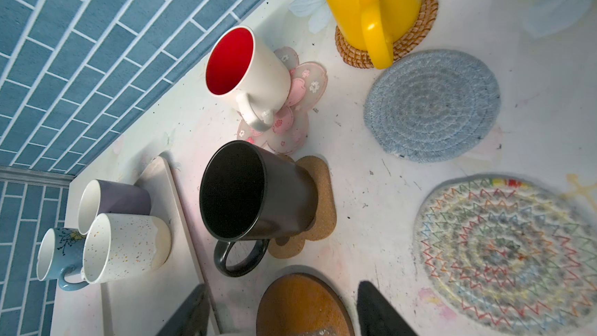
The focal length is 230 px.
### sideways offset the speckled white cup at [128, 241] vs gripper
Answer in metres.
left: 0.217

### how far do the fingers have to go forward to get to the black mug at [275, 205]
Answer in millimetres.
94

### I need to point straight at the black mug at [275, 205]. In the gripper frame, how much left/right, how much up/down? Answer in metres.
left: 0.003, down: 0.030

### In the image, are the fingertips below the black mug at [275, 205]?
yes

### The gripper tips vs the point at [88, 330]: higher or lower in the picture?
higher

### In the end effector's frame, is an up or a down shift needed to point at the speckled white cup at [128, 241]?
down

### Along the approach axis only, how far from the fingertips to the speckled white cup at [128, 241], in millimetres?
185

